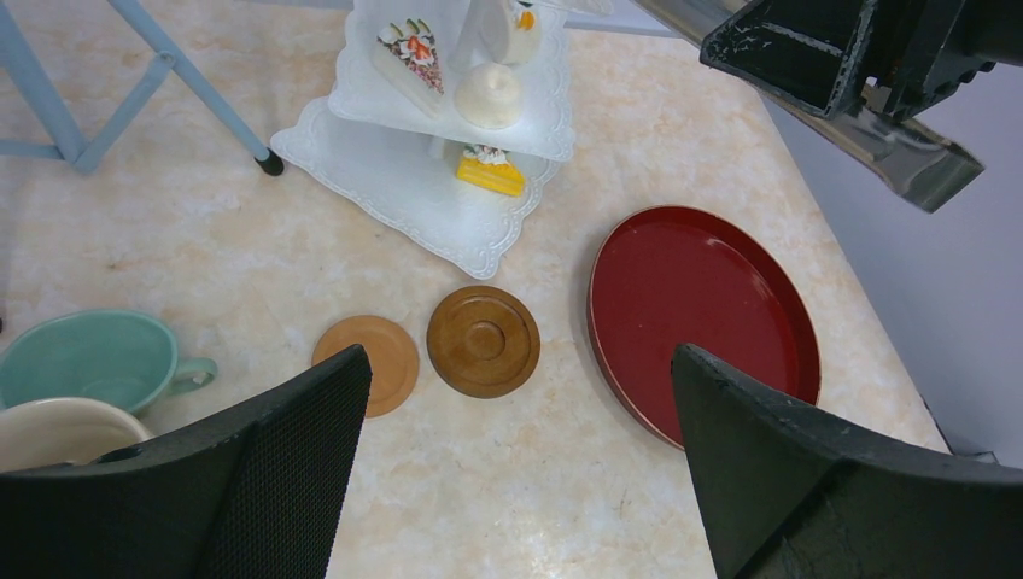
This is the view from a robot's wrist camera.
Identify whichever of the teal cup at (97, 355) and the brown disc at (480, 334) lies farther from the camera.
The brown disc
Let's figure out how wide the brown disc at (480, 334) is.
About 0.109 meters
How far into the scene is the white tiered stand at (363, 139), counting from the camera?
About 0.539 meters
